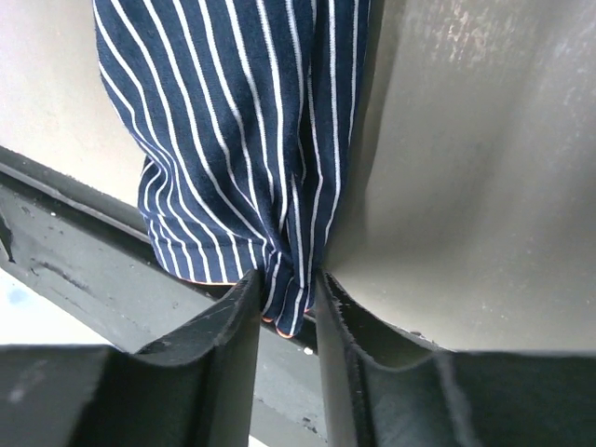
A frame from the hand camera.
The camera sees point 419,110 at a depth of 10.4 centimeters.
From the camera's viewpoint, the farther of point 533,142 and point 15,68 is point 15,68.
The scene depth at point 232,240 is 14.6 centimeters.
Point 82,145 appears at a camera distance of 19.6 centimeters.
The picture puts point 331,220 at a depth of 13.3 centimeters.
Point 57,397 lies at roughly 3.1 centimeters from the camera.
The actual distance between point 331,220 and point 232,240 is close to 4.1 centimeters.
